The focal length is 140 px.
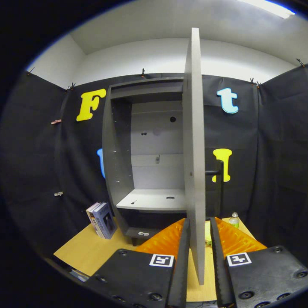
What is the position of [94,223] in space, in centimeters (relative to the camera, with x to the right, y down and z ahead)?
(-37.5, 41.6, 64.9)

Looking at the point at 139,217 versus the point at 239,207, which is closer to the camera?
the point at 139,217

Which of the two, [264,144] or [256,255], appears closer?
[256,255]

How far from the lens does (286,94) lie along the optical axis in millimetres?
531

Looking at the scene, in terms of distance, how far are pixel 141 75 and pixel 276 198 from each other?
1.511 metres

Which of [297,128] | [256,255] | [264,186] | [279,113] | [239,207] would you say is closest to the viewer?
[256,255]

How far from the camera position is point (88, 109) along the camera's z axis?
39.53 inches

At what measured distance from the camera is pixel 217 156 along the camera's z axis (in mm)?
957

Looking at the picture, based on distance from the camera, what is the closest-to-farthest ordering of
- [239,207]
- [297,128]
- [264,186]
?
[297,128] → [264,186] → [239,207]

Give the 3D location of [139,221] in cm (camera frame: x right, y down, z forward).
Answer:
(-11.2, 41.9, 69.6)

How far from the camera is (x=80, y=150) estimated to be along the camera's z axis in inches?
39.93

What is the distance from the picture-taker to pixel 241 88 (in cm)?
88.8

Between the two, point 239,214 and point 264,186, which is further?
point 239,214

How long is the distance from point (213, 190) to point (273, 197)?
467mm

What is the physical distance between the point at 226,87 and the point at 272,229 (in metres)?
1.347

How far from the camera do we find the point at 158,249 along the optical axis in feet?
0.266

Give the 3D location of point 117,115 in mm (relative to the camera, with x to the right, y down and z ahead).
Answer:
(-189, -208, 650)

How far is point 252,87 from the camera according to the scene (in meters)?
0.867

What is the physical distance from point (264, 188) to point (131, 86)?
1.144 m

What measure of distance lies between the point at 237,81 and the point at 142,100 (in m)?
0.843

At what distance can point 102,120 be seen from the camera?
98.6cm

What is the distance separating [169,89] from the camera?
534 mm

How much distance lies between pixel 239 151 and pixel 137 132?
0.761 meters
